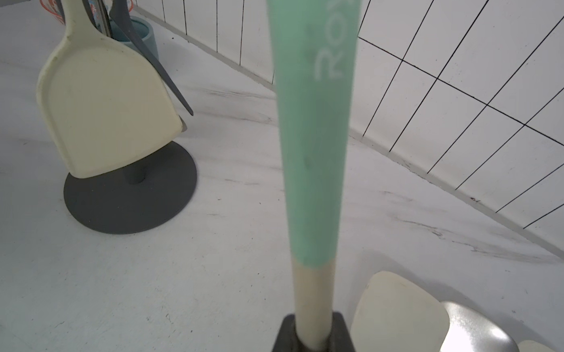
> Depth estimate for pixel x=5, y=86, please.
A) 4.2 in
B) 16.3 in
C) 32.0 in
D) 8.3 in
B)
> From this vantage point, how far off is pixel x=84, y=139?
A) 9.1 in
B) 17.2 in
A)
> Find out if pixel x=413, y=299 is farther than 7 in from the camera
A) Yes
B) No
A)
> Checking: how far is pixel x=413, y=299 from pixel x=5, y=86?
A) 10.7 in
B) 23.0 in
B)
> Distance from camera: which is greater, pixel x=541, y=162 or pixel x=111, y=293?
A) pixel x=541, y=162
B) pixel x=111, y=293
A)
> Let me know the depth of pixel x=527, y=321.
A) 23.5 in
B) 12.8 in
B)
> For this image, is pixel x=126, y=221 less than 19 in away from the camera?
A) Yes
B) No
A)
